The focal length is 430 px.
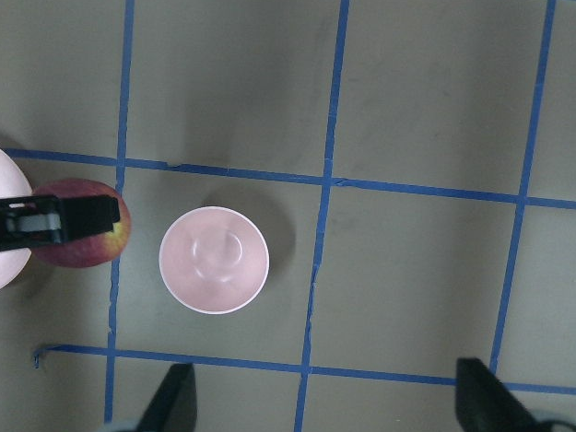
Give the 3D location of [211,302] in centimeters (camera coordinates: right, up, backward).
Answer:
(-8.7, -9.9, -48.9)

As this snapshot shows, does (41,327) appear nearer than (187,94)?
No

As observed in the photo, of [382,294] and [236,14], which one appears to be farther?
[382,294]

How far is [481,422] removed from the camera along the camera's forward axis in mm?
126

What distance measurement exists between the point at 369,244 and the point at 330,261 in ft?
0.167

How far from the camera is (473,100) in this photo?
49.6 centimetres

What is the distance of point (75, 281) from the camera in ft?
1.720

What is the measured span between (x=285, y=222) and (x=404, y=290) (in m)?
0.169

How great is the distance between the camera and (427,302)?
527 millimetres

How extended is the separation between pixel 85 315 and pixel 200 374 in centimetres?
16.1

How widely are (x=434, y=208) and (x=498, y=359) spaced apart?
21.3 cm

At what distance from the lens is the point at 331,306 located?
52.9 centimetres

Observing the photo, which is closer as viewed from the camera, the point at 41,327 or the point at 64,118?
the point at 64,118

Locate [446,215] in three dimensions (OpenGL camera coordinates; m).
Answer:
(0.190, 0.001, -0.513)

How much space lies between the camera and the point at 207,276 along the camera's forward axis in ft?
1.711

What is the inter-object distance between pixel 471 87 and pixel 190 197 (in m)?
0.353

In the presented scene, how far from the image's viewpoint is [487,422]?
12.2cm

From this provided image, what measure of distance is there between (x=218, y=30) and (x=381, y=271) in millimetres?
340

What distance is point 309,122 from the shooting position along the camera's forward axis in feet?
1.640

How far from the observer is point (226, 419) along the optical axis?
54.8 cm

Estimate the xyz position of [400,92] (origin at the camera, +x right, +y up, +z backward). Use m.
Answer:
(0.130, 0.143, -0.495)
